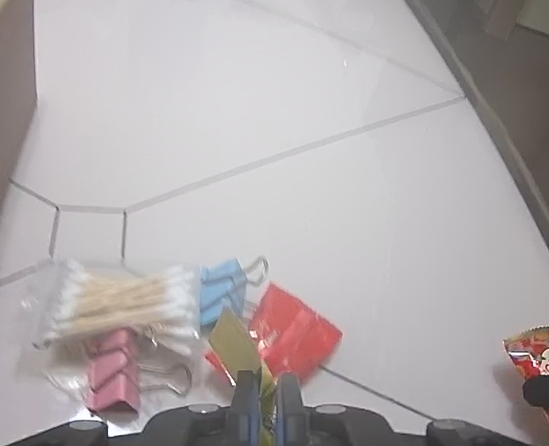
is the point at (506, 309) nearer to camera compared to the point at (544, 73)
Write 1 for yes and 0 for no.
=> 1
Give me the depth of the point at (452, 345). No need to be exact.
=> approximately 33 centimeters
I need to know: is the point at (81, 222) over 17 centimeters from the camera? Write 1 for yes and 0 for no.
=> 1
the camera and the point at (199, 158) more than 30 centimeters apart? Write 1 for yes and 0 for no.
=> 1
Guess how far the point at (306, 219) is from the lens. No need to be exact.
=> approximately 37 centimeters
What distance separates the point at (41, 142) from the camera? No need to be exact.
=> approximately 36 centimeters
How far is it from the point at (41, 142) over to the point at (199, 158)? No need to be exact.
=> approximately 12 centimeters
